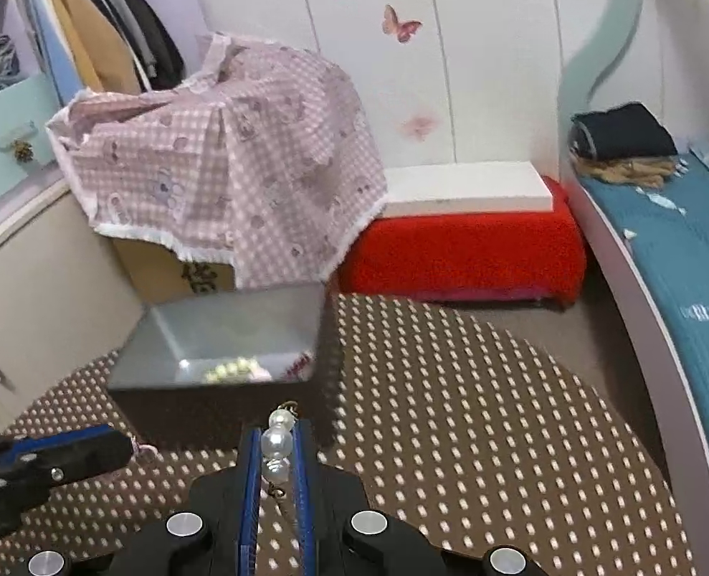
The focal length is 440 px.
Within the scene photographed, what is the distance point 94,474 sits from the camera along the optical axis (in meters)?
0.150

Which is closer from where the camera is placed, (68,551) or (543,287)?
(68,551)

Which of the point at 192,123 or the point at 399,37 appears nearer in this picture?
the point at 192,123

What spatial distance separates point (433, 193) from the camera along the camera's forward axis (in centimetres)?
130.8

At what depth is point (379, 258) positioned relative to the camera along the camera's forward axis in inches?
53.05

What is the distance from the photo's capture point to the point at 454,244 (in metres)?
1.285

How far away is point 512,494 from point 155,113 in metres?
0.958

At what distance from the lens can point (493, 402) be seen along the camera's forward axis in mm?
280

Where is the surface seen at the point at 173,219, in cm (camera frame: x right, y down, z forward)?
(-37.0, -14.9, 86.0)

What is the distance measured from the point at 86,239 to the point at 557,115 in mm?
1481

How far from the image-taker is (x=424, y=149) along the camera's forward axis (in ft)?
4.915

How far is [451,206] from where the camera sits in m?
1.271

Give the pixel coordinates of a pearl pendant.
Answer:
(278, 441)

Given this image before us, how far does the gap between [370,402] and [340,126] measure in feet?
3.466

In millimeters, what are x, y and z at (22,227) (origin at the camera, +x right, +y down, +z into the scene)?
(-692, -151, 746)

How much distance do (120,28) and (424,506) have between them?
1.409 m

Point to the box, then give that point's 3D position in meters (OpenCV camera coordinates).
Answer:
(224, 358), at (-0.108, 0.058, 0.355)

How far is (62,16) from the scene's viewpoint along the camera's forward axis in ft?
2.706

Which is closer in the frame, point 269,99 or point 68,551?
point 68,551
